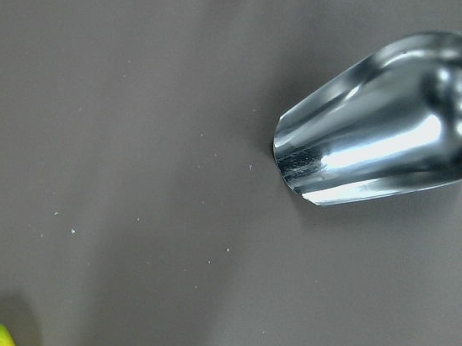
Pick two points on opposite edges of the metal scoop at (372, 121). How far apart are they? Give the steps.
True size ≈ 9.4 cm
Opposite edges: (362, 60), (384, 195)
Size in the image = √((384 − 362)² + (195 − 60)²) = 137 px
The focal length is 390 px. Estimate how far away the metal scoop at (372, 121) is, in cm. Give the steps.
Distance = focal length × true size / size in the image = 390 × 9.4 / 137 = 26.8 cm
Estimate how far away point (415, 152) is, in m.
0.260
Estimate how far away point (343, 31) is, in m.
0.295
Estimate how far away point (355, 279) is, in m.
0.274
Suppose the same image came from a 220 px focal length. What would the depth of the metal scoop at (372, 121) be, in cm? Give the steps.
Distance = focal length × true size / size in the image = 220 × 9.4 / 137 = 15.1 cm
